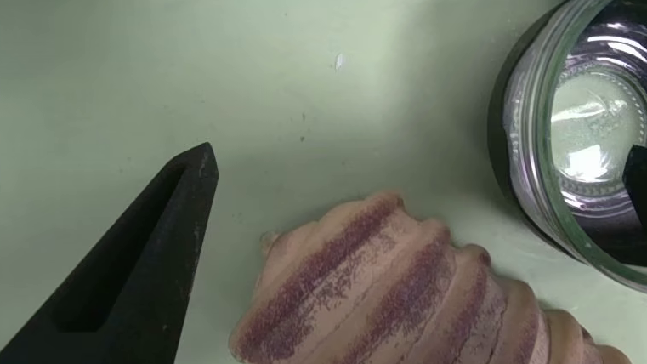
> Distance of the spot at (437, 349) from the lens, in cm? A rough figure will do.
12 centimetres
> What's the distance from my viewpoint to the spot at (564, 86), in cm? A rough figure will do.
16 centimetres
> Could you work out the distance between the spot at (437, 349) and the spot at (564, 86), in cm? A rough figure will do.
9 centimetres
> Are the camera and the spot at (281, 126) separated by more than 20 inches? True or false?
false
